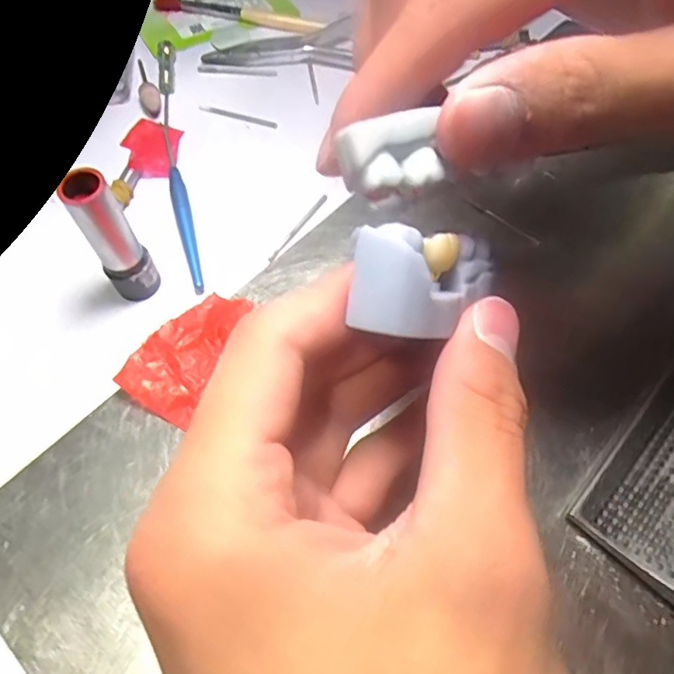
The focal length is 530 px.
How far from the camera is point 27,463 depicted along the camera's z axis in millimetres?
191

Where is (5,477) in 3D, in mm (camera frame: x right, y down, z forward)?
(-118, 50, 189)

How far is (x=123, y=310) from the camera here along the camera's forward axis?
224 mm

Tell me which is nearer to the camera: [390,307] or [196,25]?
[390,307]

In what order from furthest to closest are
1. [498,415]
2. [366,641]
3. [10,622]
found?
1. [10,622]
2. [498,415]
3. [366,641]

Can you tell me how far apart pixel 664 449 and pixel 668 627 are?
0.184ft

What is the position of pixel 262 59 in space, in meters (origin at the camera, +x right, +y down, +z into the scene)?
(-0.041, -0.154, 0.294)

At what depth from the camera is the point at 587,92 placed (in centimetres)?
10.8

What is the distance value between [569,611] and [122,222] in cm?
20.3

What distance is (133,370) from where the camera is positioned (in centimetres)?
19.9

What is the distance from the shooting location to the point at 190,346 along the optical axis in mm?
211

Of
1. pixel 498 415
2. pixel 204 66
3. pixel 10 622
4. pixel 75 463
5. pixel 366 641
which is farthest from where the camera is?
pixel 204 66

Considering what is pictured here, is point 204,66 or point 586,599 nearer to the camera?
point 586,599

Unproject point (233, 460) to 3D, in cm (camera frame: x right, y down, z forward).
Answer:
(-1.9, 2.2, 9.5)

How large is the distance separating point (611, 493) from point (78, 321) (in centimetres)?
21.3

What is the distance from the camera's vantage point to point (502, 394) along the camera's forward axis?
0.112 meters

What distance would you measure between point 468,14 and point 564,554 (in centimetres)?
16.1

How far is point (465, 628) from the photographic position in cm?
8.4

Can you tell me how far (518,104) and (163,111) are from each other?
22.0 cm

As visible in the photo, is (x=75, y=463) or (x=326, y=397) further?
(x=75, y=463)

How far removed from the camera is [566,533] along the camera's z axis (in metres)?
0.178

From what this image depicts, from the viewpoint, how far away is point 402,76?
118 millimetres

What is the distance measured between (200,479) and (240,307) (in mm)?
129
